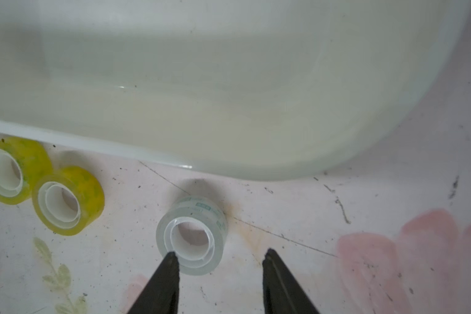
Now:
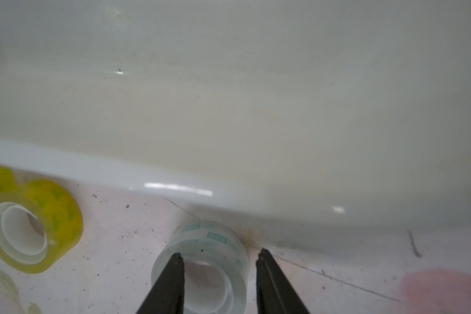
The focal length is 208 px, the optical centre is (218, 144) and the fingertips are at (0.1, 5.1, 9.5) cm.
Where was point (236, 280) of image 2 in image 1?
[216, 236]
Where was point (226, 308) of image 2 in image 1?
[209, 255]
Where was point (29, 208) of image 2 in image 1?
[67, 186]
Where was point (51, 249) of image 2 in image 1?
[82, 217]
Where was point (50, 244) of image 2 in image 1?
[82, 213]
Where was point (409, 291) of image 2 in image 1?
[343, 249]
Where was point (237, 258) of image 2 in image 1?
[217, 220]
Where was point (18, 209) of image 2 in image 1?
[59, 187]
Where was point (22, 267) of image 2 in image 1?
[60, 231]
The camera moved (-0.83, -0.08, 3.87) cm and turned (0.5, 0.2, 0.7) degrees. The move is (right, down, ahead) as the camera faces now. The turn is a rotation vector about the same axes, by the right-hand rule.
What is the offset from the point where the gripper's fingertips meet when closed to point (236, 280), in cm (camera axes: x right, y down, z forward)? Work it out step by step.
In image 1: (216, 236)
Lens distortion: small
With the camera's turn undone = (216, 236) rotated by (-0.5, -0.2, -0.7) degrees = (216, 238)
Disparity in y = 238 - 280 = -42 px
Pixels from centre = 238 - 144 = 94 px
Depth = (focal length · move down - pixels from centre · move ahead) / disparity = (208 · (-0.08) - 94 · 3.87) / (-42) = (-16.64 - 363.78) / (-42) = -380.42 / (-42) = 9.1 cm
Right of the camera ≈ 0.8 cm
Down from the camera ≈ 5.6 cm
Offset = (right, down, depth) - fingertips = (0.8, 5.6, 9.1) - (0.1, 5.1, 9.5) = (0.7, 0.5, -0.4) cm
Between the fingers? yes
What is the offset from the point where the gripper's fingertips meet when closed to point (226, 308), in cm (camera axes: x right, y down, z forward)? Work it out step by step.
In image 1: (209, 255)
Lens distortion: small
With the camera's turn undone = (209, 255) rotated by (-0.5, -0.2, -0.7) degrees = (210, 257)
Disparity in y = 257 - 308 = -51 px
Pixels from centre = 257 - 144 = 113 px
Depth = (focal length · move down - pixels from centre · move ahead) / disparity = (208 · (-0.08) - 113 · 3.87) / (-51) = (-16.64 - 437.31) / (-51) = -453.95 / (-51) = 8.9 cm
Right of the camera ≈ 0.3 cm
Down from the camera ≈ 6.6 cm
Offset = (right, down, depth) - fingertips = (0.3, 6.6, 8.9) - (0.1, 5.1, 9.5) = (0.2, 1.5, -0.6) cm
Between the fingers? maybe
